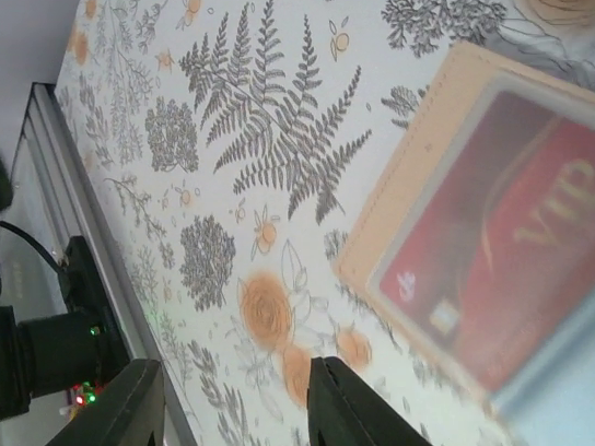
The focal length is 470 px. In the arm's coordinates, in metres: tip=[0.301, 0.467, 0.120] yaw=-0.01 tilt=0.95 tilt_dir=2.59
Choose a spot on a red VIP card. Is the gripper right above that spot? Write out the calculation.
Red VIP card: pixel (550, 194)
Spot straight below the gripper: (477, 311)
Error right in the image ≈ 0.022 m
Error up in the image ≈ 0.039 m
Image right, in the arm's axes = (cos(yaw), sin(yaw)) = (cos(-0.01), sin(-0.01)) = (1.000, -0.010)
Image up, in the arm's axes = (-sin(yaw), cos(yaw)) = (0.010, 1.000)
Move = error right × image right + error up × image up = 0.022 × (1.000, -0.010) + 0.039 × (0.010, 1.000) = (0.022, 0.039) m
New position = tip + move = (0.301, 0.467) + (0.022, 0.039) = (0.323, 0.506) m
Distance to move = √(0.022² + 0.039²) = 0.045 m
Lined up (within 0.02 m)? 0.045 ≥ 0.02, so no
